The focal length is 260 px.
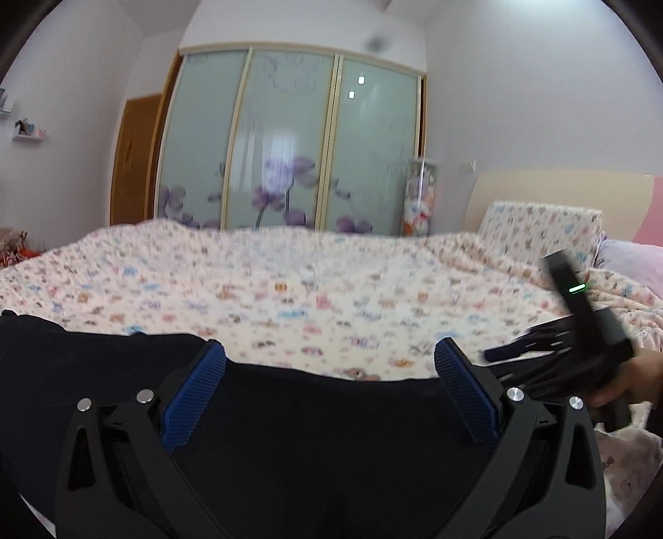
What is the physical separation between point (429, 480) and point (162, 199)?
259.2 cm

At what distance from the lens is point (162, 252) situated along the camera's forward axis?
2.258 ft

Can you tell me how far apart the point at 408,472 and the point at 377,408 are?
0.064m

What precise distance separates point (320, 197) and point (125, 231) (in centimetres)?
166.6

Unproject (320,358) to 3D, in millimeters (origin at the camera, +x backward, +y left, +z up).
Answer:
(-306, 14, -109)

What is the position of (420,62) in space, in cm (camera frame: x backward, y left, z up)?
(-191.8, -96.1, 224.3)

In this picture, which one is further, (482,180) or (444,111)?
(444,111)

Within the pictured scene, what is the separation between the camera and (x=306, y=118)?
197.0 cm

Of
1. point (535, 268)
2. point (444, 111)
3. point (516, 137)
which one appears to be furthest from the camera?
point (444, 111)

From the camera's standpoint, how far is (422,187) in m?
1.984

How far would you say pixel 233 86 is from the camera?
5.792 ft

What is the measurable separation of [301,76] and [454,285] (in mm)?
2282

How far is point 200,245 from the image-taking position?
870 millimetres

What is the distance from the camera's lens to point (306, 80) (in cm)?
186.4

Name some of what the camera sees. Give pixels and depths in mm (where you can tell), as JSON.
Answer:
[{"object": "pink pillow", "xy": [630, 261]}, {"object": "patterned bed sheet", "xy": [290, 286], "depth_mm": 527}, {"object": "folded patterned quilt", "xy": [539, 228], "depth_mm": 771}, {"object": "headboard", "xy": [560, 191]}]

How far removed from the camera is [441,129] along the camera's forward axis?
1867 mm

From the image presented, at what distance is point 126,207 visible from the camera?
2.249 meters

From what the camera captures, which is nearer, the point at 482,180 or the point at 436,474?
the point at 436,474
